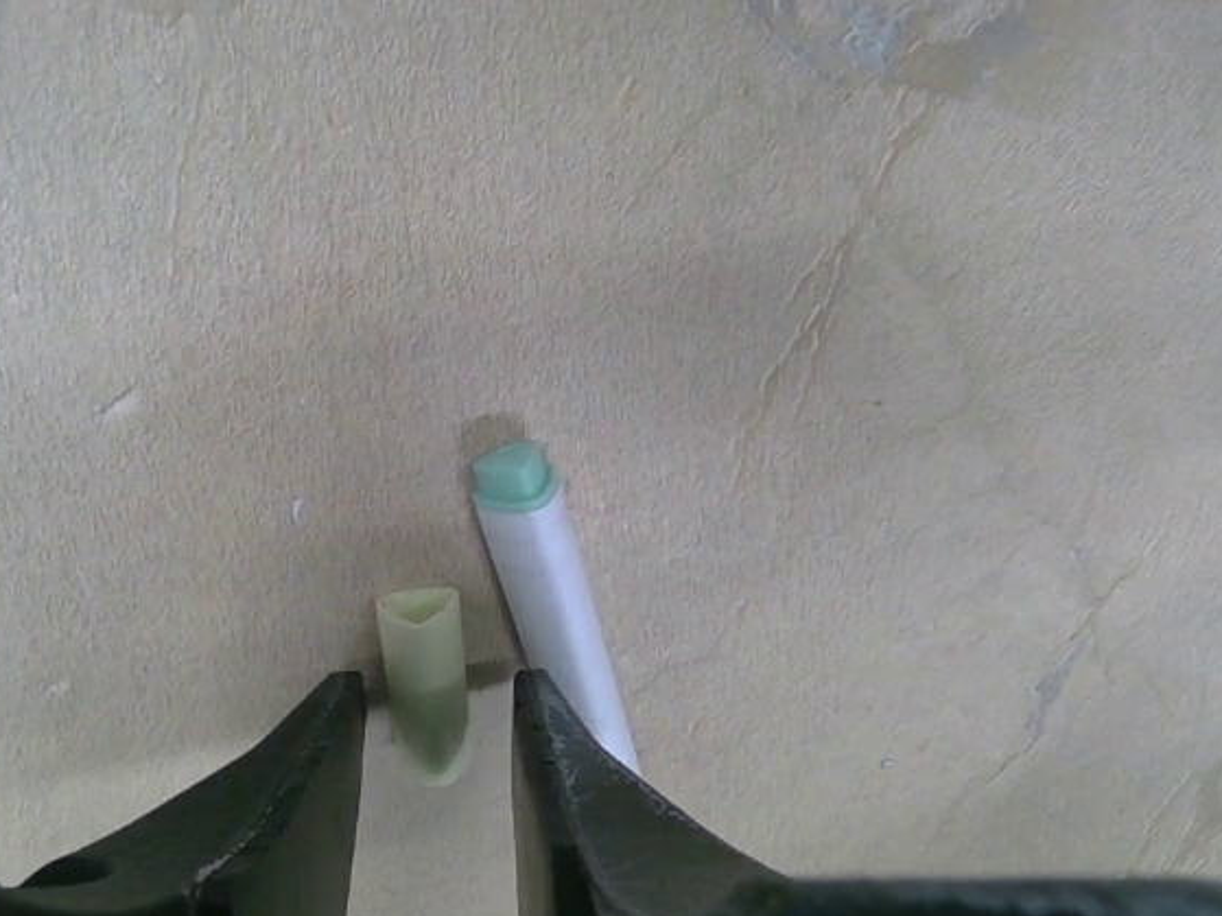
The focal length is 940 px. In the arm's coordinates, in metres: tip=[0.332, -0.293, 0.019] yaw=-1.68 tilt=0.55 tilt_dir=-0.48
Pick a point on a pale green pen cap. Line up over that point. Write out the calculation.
Pale green pen cap: pixel (427, 689)
Spot straight below the gripper: (443, 682)
Offset right in the picture ≈ -0.003 m
Offset up in the picture ≈ 0.000 m
Picture right, in the arm's axes = (cos(yaw), sin(yaw)) = (cos(-1.68), sin(-1.68)) = (-0.109, -0.994)
Picture up, in the arm's axes = (-sin(yaw), cos(yaw)) = (0.994, -0.109)
Move = offset right · picture right + offset up · picture up = -0.003 · (-0.109, -0.994) + 0.000 · (0.994, -0.109) = (0.000, 0.003) m
Target = tip + move = (0.332, -0.293) + (0.000, 0.003) = (0.332, -0.290) m
Length of the move = √(0.000² + 0.003²) = 0.003 m
Already lined up (within 0.02 m)? 0.003 < 0.02, so yes
